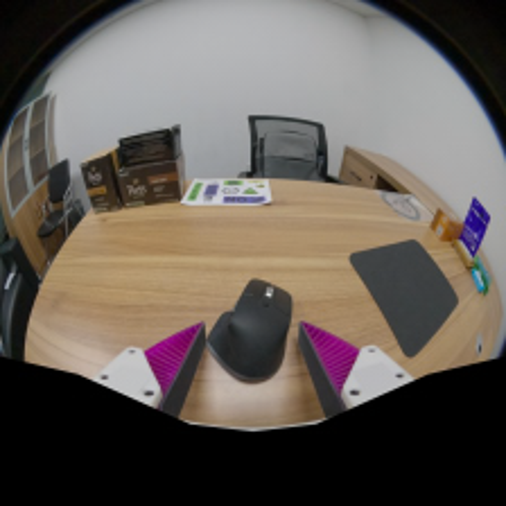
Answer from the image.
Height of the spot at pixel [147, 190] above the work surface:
4.0 cm
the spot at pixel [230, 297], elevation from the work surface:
0.0 cm
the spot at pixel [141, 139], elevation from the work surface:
15.8 cm
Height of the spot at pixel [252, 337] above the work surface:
4.1 cm
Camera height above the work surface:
21.2 cm
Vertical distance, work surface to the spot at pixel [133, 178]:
7.4 cm
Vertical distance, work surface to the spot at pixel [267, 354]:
3.3 cm
